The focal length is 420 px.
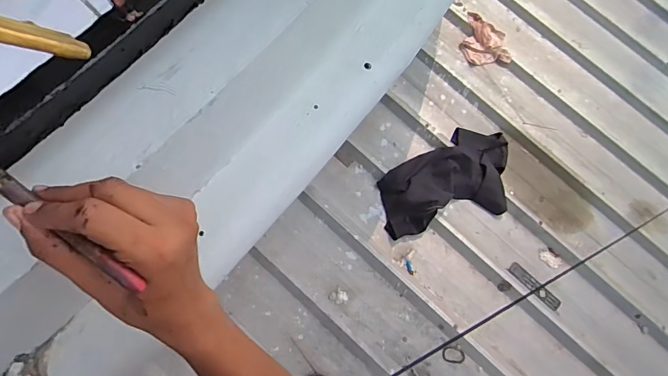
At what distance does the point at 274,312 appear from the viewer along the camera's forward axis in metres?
1.357

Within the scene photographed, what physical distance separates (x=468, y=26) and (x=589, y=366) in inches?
54.86

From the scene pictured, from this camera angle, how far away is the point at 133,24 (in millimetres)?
325

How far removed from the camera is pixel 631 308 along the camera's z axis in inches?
62.41

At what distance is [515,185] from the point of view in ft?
5.288

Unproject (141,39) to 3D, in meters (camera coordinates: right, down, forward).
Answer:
(-0.153, -0.117, 0.333)

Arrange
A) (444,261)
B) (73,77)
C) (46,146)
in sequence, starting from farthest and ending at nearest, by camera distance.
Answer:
(444,261) → (46,146) → (73,77)

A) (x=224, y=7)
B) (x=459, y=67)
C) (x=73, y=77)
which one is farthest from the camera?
(x=459, y=67)

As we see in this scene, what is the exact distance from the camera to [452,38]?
5.699ft

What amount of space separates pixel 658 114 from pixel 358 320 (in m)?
1.275

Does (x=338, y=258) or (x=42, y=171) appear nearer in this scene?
(x=42, y=171)

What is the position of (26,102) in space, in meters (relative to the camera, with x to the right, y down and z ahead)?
(-0.217, -0.061, 0.297)

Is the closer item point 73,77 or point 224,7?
point 73,77

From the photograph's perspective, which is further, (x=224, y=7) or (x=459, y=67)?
(x=459, y=67)

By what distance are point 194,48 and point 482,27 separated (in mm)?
1647

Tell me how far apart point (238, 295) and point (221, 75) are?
42.22 inches

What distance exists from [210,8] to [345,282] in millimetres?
1136

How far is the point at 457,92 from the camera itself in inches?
65.64

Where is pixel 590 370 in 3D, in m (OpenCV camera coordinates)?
(0.934, 0.662, 1.529)

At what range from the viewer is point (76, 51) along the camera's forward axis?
0.149 m

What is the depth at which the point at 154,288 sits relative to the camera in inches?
10.10

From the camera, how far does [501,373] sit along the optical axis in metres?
1.441

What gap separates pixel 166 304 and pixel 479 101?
5.262 feet
